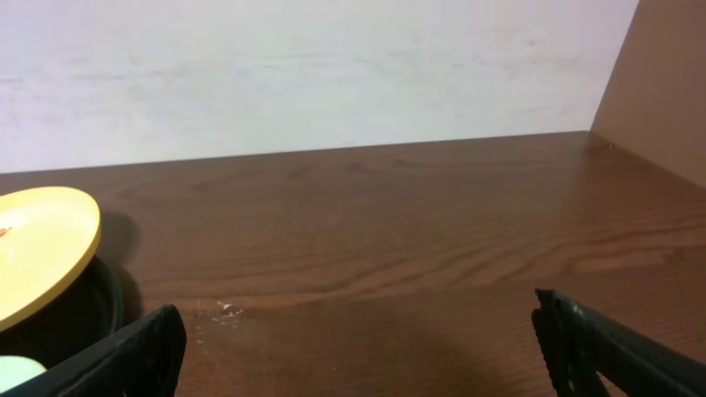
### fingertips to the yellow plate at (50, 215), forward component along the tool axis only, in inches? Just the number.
11

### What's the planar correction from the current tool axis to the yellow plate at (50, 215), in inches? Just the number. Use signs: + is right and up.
(-13, -4)

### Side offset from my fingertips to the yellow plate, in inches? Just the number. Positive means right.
-13

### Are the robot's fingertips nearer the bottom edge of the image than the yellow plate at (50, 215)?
yes

